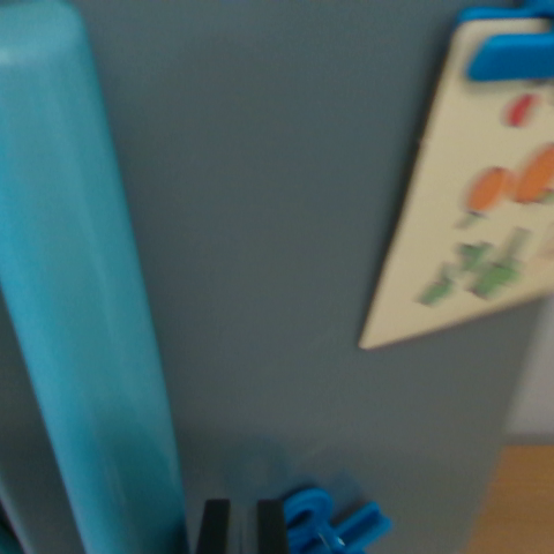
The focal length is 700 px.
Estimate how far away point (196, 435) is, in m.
0.150
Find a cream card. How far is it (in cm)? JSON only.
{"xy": [483, 219], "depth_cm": 15.6}
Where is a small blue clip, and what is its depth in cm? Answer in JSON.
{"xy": [332, 525], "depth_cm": 20.4}
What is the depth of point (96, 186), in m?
0.091
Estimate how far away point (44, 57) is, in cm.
8.2
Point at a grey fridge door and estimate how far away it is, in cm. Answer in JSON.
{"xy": [286, 266], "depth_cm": 13.5}
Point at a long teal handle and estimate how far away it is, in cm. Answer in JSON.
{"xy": [55, 289], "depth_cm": 9.4}
